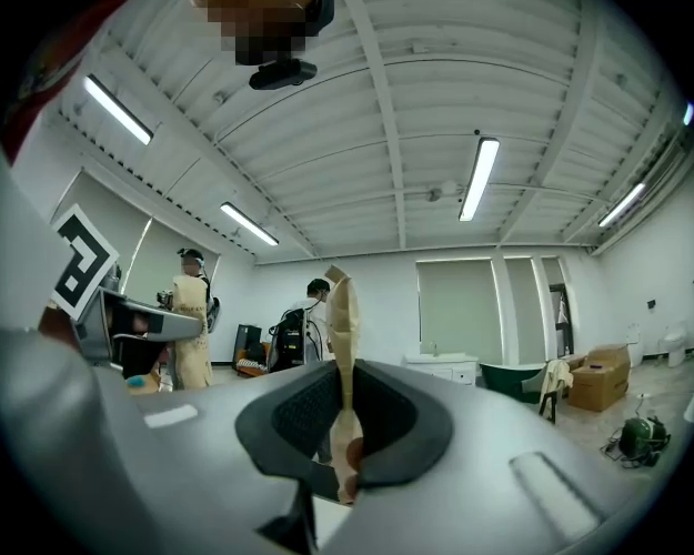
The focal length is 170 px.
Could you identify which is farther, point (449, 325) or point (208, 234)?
point (208, 234)

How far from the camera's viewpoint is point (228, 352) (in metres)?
3.144

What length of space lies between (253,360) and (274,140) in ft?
11.199

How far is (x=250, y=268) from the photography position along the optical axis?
3956 millimetres

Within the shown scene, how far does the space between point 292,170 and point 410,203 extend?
1.577m

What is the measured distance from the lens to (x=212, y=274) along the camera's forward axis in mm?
3099

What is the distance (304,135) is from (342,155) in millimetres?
439

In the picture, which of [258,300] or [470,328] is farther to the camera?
[258,300]

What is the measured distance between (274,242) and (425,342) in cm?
299.0

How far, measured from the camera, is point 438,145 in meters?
1.283

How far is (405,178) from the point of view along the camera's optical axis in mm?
1736

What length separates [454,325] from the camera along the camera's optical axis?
242.2 centimetres

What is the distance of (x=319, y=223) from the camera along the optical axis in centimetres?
272.5

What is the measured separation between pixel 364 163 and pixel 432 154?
2.397 ft

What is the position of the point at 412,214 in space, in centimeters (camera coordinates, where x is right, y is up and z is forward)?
(97.2, 93.5, 230.2)

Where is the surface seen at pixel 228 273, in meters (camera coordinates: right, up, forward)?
(-2.726, 0.088, 3.389)

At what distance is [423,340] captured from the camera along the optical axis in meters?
2.489

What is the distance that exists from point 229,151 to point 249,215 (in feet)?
4.071

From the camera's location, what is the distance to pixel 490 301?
235.2 cm

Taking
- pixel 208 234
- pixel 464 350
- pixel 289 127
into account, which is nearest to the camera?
pixel 289 127

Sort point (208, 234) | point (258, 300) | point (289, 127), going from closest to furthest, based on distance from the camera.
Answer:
point (289, 127) → point (208, 234) → point (258, 300)

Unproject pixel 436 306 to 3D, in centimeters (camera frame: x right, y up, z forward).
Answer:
(152.3, -50.1, 260.7)
